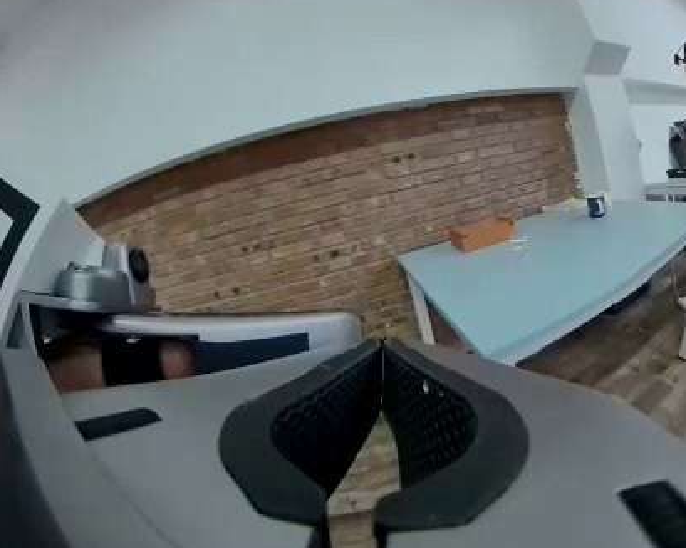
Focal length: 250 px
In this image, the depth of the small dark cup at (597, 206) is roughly 71cm.
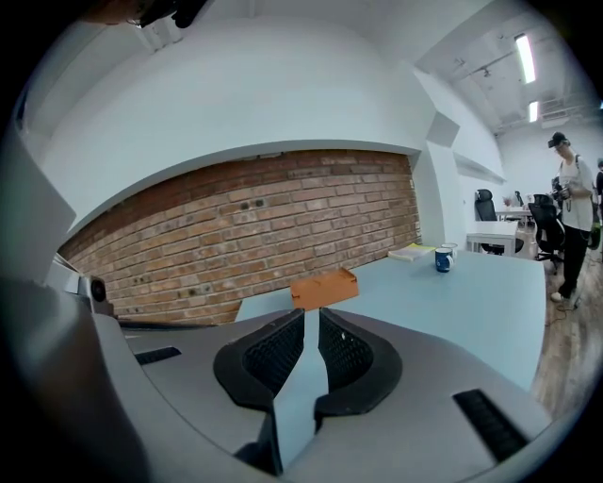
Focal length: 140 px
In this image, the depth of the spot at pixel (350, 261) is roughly 78cm.
